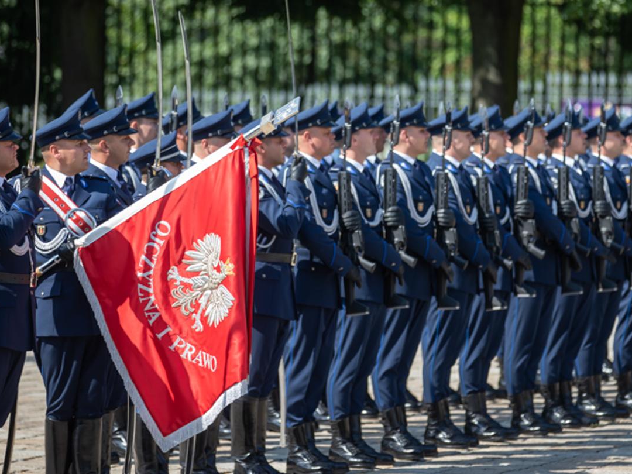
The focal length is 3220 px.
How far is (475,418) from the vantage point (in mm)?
18826

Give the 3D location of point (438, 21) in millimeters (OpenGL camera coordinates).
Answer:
(2539, 4467, -66582)

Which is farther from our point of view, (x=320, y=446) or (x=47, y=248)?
(x=320, y=446)

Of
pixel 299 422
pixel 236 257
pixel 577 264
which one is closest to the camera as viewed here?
pixel 236 257

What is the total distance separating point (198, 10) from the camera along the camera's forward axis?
41.7 m

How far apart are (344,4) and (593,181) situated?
1893 cm

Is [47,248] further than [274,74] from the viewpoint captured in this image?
No

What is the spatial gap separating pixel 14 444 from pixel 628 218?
18.6ft

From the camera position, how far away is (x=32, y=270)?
44.5ft

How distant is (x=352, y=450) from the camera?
1674 cm

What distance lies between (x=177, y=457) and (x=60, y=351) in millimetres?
3647

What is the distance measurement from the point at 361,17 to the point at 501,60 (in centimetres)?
276

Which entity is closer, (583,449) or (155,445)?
(155,445)

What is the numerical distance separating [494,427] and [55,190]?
550cm

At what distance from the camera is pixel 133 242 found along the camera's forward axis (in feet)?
44.3

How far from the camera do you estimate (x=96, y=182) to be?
14272 mm

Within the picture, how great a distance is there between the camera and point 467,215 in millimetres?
18515

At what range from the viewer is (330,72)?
147 ft

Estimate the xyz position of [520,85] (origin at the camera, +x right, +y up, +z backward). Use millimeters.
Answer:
(4164, 3093, -65414)

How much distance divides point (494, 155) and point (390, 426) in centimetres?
278

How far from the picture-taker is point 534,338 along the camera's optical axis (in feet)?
64.6

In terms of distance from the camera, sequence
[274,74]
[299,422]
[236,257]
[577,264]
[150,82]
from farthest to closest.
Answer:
1. [150,82]
2. [274,74]
3. [577,264]
4. [299,422]
5. [236,257]

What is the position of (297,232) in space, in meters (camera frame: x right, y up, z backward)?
(-0.09, 0.02, -15.59)
